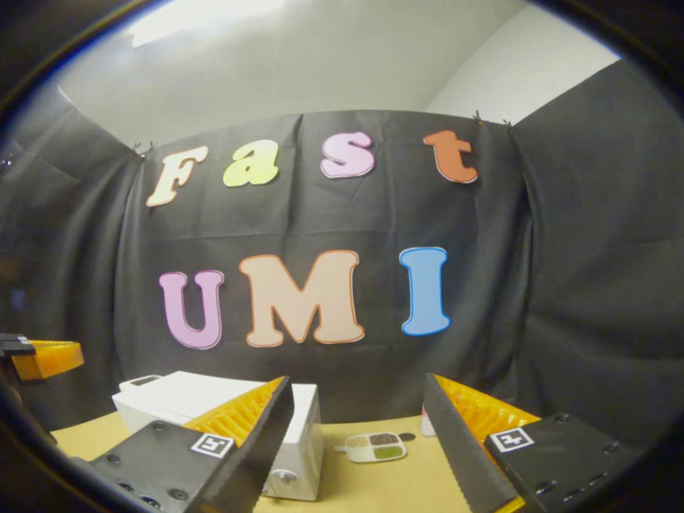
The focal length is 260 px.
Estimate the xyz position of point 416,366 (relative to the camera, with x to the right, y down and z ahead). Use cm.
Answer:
(23.4, 39.6, 71.1)

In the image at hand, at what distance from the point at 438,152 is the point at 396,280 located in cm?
60.9

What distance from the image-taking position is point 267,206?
0.833 metres

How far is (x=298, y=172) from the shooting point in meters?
0.864

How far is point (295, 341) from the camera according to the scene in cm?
72.6

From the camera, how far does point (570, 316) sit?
0.552m

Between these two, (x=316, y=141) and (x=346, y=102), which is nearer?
(x=316, y=141)

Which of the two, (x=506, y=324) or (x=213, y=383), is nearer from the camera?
(x=213, y=383)

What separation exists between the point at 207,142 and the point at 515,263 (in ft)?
4.570

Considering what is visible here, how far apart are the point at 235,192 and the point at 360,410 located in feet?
3.125

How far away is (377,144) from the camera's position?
0.899 metres

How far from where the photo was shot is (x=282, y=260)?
78.7cm

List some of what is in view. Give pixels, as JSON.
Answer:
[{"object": "white microwave", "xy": [181, 398]}, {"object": "wooden table", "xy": [386, 488]}]

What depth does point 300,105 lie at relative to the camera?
1.849 metres

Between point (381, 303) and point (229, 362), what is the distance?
0.548 m

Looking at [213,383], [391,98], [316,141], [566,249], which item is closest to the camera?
[213,383]

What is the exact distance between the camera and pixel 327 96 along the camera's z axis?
1782 millimetres

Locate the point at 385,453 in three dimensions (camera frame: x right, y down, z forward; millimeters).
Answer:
(103, 571, 456)
